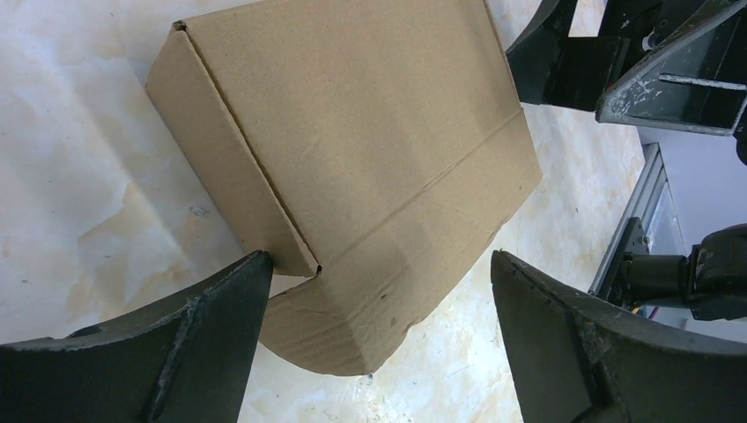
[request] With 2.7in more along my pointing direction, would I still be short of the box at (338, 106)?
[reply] nope
